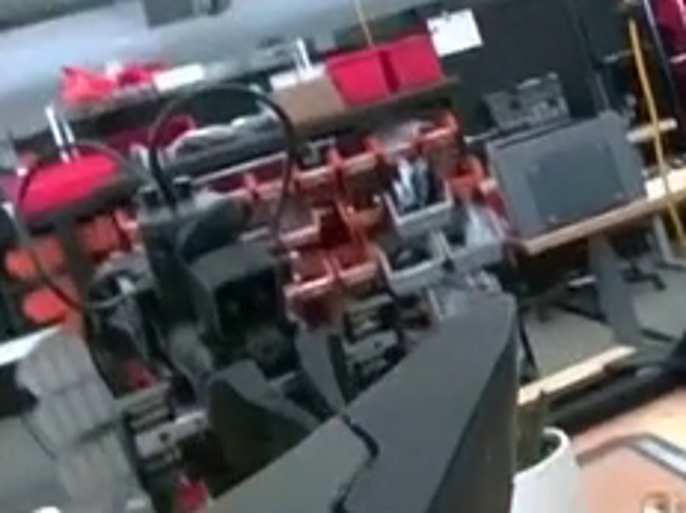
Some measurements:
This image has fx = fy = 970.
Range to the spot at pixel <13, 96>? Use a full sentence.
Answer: The range from the camera to the spot at pixel <13, 96> is 210.6 inches.
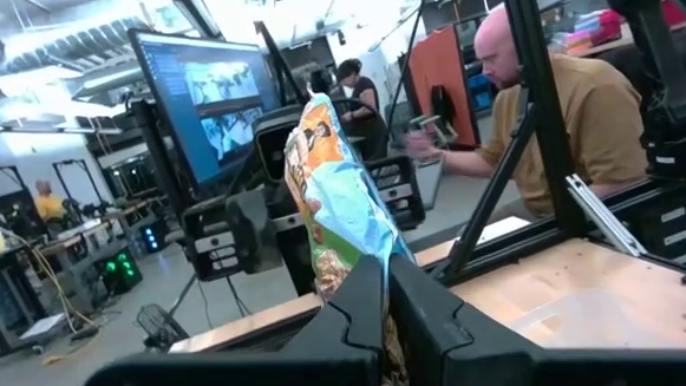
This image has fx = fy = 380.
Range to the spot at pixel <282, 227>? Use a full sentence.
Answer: The range from the camera to the spot at pixel <282, 227> is 11.6 inches.
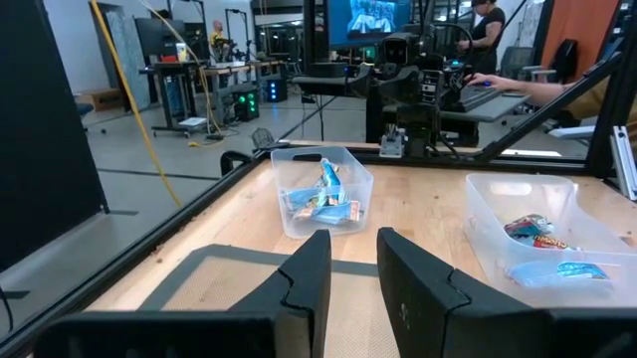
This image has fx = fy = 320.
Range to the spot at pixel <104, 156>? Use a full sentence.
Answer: The range from the camera to the spot at pixel <104, 156> is 140.1 inches.
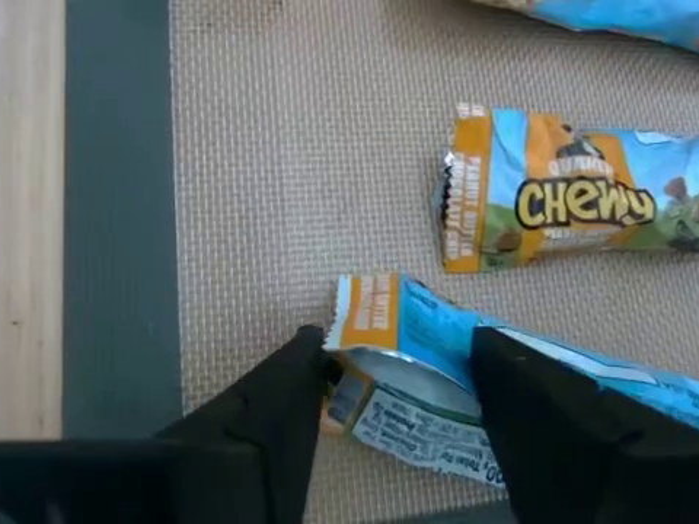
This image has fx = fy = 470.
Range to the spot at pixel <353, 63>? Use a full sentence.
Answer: The range from the camera to the spot at pixel <353, 63> is 5.2 inches.
